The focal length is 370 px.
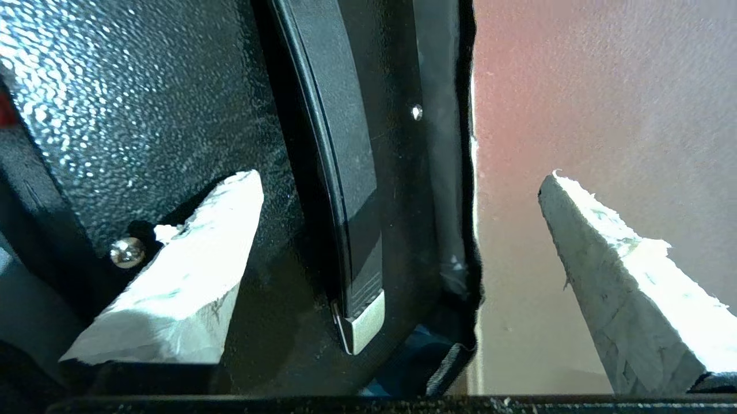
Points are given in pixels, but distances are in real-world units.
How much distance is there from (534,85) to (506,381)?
449 millimetres

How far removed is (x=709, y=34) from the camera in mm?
287

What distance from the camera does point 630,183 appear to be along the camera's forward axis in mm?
361

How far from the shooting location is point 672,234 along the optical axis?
0.352 meters

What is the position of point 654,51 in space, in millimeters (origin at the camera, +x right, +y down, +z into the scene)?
(242, -134, 312)

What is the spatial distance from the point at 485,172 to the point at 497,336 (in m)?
0.263

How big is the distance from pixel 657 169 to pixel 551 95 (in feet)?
0.395

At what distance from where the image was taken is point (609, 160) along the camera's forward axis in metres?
0.366

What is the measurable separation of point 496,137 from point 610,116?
117mm

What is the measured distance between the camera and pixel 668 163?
1.096ft

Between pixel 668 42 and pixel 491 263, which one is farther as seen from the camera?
pixel 491 263

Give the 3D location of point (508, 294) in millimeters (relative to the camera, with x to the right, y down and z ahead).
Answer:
(192, 120, 513)

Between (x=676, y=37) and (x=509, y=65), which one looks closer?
(x=676, y=37)

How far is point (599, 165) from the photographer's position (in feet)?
1.227

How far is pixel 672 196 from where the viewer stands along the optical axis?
341 mm

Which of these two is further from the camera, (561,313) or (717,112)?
(561,313)

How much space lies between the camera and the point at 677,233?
0.349 m

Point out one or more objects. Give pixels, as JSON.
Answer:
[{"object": "handle", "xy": [340, 172]}, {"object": "case", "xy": [144, 114]}]
